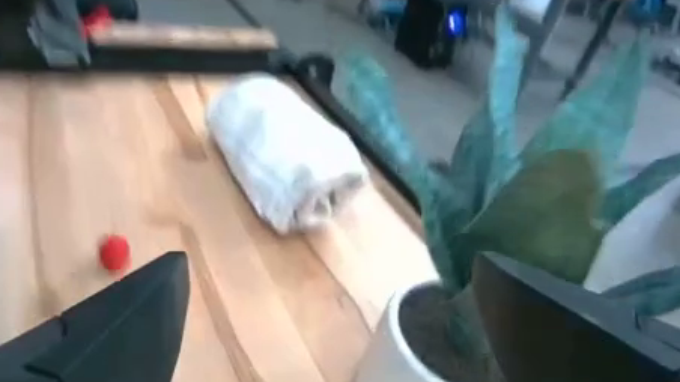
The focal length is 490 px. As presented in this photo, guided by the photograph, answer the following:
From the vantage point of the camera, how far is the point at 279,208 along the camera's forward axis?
16.68 inches

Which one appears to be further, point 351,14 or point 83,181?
point 351,14

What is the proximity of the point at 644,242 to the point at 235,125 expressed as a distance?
245.6 cm

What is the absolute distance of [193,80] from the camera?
65.3 cm

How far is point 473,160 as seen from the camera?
245 mm

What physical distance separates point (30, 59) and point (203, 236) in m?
0.351

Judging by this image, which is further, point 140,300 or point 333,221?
point 333,221

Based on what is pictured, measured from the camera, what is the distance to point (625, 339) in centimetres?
7.2

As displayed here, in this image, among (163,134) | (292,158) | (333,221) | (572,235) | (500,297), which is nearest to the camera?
(500,297)

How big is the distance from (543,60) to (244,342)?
3917 mm

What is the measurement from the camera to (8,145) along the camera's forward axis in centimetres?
44.4

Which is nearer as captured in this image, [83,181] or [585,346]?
[585,346]

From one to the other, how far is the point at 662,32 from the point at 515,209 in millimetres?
5655

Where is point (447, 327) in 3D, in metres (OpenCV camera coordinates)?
(0.063, 0.081, 0.298)

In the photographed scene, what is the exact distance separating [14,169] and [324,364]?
0.327 metres

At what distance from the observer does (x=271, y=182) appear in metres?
0.430

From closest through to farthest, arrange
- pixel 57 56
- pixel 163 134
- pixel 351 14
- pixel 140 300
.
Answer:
1. pixel 140 300
2. pixel 163 134
3. pixel 57 56
4. pixel 351 14

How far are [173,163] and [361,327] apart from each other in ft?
0.832

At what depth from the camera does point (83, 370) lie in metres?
0.057

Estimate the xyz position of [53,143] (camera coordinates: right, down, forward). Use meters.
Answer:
(-0.285, -0.047, 0.464)

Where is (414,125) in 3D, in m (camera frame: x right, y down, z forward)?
(0.441, -0.395, 3.010)

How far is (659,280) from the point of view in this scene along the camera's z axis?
212 mm

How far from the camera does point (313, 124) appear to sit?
46.2 cm
